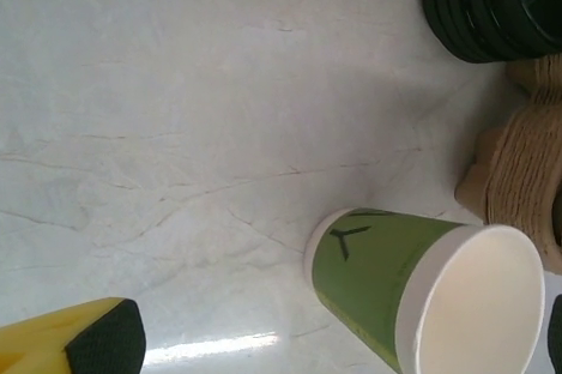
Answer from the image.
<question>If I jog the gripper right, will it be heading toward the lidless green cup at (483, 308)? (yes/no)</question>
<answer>Yes.</answer>
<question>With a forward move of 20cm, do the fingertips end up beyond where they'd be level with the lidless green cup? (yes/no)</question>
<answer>Yes.</answer>
